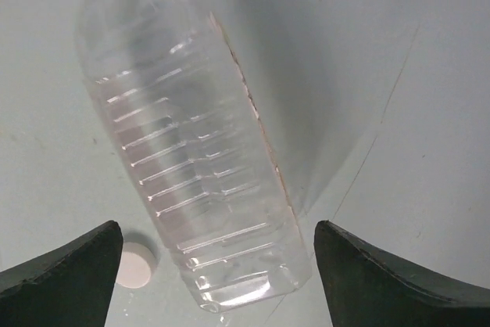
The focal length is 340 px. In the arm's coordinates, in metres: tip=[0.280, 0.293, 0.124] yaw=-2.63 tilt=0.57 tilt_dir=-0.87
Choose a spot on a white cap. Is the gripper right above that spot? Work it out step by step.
White cap: pixel (136, 265)
Going straight down, the gripper lands at: (225, 199)
Error right in the picture ≈ -0.084 m
Error up in the picture ≈ -0.088 m
Picture right, in the arm's axes = (cos(yaw), sin(yaw)) = (cos(-2.63), sin(-2.63)) = (-0.872, -0.490)
Picture up, in the arm's axes = (-sin(yaw), cos(yaw)) = (0.490, -0.872)
Move = error right × picture right + error up × picture up = -0.084 × (-0.872, -0.490) + (-0.088) × (0.490, -0.872) = (0.030, 0.118) m
New position = tip + move = (0.280, 0.293) + (0.030, 0.118) = (0.310, 0.411) m
Length of the move = √(0.030² + 0.118²) = 0.122 m
Lined up (within 0.02 m)? 0.122 ≥ 0.02, so no
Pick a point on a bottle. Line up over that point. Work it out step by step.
Bottle: pixel (168, 91)
Going straight down, the gripper lands at: (225, 199)
Error right in the picture ≈ -0.029 m
Error up in the picture ≈ 0.056 m
Picture right, in the arm's axes = (cos(yaw), sin(yaw)) = (cos(-2.63), sin(-2.63)) = (-0.872, -0.490)
Picture up, in the arm's axes = (-sin(yaw), cos(yaw)) = (0.490, -0.872)
Move = error right × picture right + error up × picture up = -0.029 × (-0.872, -0.490) + 0.056 × (0.490, -0.872) = (0.053, -0.035) m
New position = tip + move = (0.280, 0.293) + (0.053, -0.035) = (0.333, 0.258) m
Length of the move = √(0.053² + (-0.035)²) = 0.064 m
Lined up before moving (within 0.02 m)? 0.064 ≥ 0.02, so no
